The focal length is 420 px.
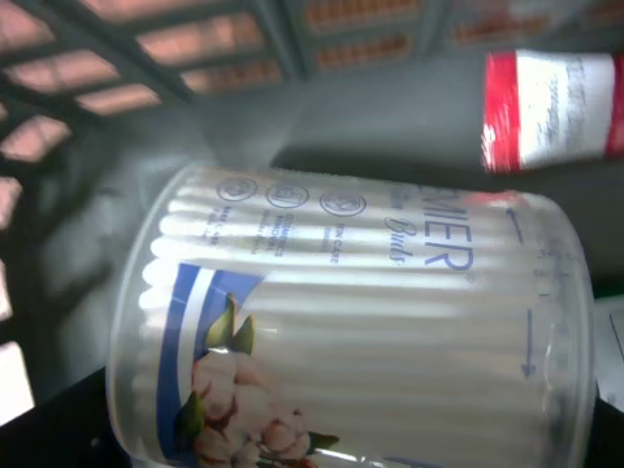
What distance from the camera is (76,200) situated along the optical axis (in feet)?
0.479

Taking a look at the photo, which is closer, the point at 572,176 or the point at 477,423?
the point at 477,423

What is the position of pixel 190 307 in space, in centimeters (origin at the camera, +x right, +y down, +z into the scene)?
(-2.0, 1.2, 6.9)

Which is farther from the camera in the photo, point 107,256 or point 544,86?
point 107,256

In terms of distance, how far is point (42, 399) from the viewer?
0.146m

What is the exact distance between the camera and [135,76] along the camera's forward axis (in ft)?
0.360

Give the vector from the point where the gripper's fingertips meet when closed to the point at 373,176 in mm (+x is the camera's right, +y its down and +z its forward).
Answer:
(19, -53, 42)

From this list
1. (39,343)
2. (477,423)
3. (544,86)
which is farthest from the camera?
(39,343)

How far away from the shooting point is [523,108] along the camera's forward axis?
124 millimetres

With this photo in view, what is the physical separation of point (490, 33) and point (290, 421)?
0.114 m

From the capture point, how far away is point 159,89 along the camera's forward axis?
120mm

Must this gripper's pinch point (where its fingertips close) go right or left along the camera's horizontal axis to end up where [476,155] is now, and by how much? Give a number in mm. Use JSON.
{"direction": "right", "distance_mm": 51}

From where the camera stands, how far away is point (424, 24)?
4.19 inches

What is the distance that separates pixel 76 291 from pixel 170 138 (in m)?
0.065

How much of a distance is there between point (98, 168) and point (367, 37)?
0.320 ft

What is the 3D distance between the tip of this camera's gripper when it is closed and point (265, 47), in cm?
8.3

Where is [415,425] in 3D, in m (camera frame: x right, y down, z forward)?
(0.016, 0.029, 0.064)

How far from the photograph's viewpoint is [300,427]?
65mm

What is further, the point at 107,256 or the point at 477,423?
the point at 107,256

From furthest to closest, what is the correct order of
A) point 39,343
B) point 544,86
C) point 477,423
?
point 39,343 → point 544,86 → point 477,423

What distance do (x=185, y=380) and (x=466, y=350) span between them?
44mm

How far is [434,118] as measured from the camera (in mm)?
131

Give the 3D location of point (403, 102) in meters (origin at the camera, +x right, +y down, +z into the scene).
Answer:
(0.029, -0.041, 0.131)

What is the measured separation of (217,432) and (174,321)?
0.73 inches

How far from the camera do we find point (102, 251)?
0.149 meters

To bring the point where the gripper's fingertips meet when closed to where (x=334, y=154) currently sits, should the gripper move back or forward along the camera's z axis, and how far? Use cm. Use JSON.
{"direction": "forward", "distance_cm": 4.2}

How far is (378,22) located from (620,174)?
0.300 feet
